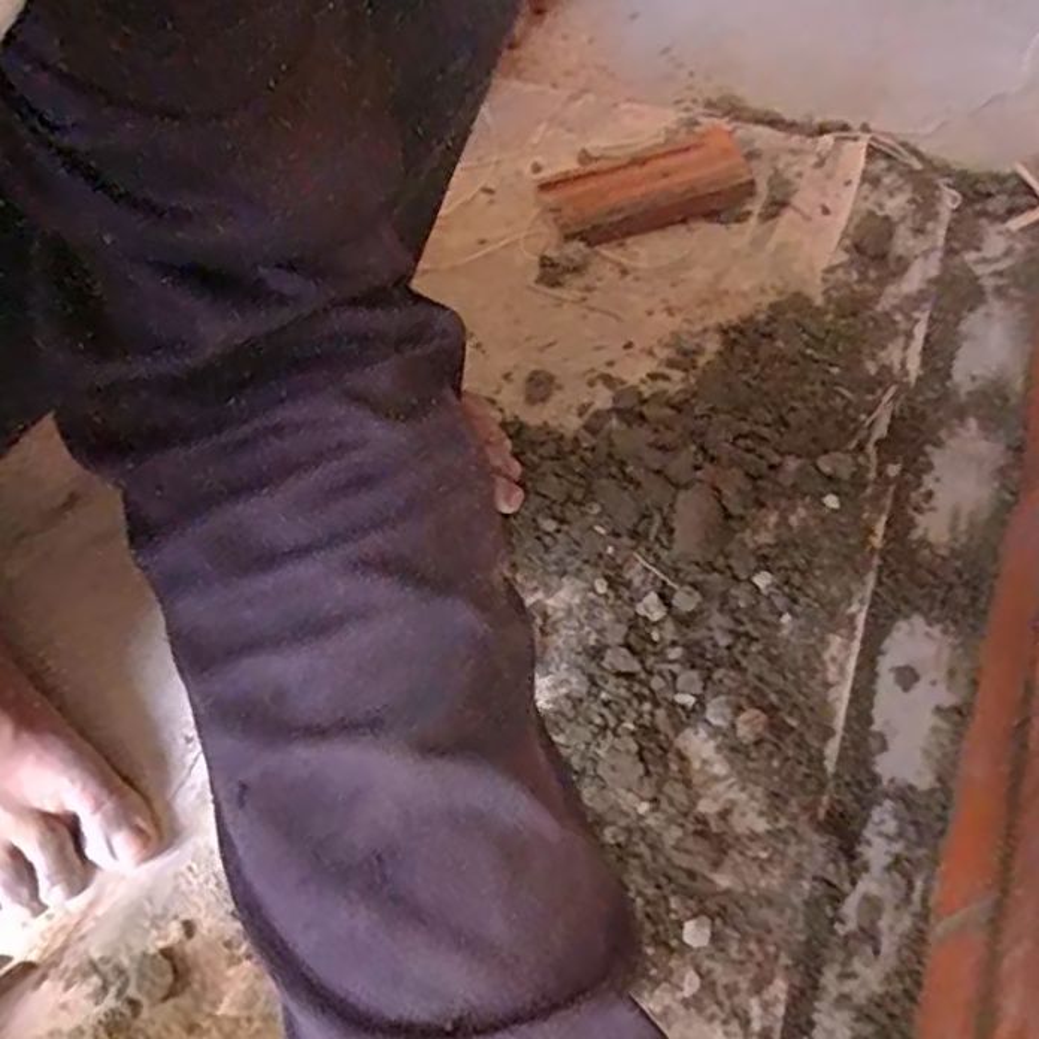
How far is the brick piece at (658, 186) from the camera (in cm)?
65.4
